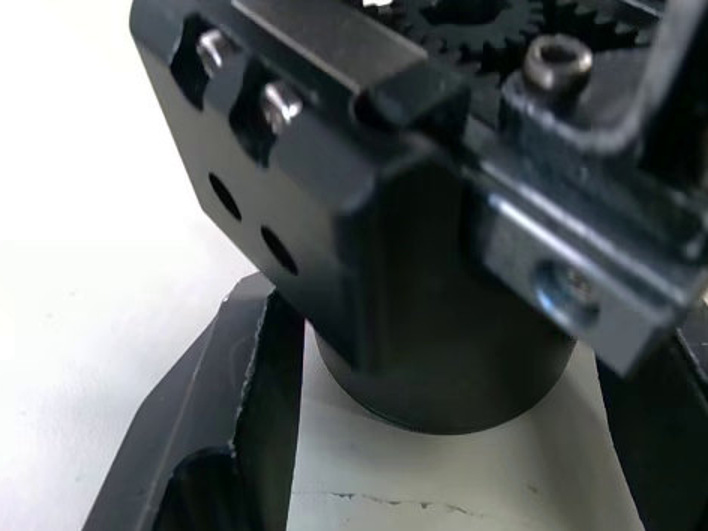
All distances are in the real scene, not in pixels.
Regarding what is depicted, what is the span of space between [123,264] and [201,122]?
0.206 ft

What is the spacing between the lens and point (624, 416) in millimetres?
74

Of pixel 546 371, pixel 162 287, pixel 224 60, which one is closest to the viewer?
pixel 224 60

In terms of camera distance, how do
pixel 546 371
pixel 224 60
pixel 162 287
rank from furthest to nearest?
pixel 162 287 > pixel 546 371 > pixel 224 60

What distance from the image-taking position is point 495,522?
8.6cm

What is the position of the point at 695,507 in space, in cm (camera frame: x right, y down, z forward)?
(3.7, 2.6, 6.2)

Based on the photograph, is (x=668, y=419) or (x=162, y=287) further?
(x=162, y=287)

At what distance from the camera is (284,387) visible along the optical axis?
7.5cm

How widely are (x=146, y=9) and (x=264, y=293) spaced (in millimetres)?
35

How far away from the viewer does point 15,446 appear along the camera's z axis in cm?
9.8

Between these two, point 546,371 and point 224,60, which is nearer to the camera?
point 224,60

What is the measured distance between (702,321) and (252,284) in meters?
0.056

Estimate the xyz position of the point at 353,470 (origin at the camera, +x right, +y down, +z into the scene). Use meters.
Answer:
(0.000, 0.032, 0.093)

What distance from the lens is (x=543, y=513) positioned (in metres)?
0.086

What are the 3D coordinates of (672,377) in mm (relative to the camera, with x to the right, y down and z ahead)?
(37, 13, 66)

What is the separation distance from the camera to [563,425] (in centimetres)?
9.4

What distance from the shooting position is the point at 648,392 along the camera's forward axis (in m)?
0.070

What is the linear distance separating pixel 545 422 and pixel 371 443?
0.093ft

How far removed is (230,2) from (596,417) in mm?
80

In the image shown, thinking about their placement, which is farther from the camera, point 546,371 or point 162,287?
point 162,287

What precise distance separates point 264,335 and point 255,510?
1.9cm

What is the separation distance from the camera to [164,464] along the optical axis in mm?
60

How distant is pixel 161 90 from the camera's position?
7.0 centimetres
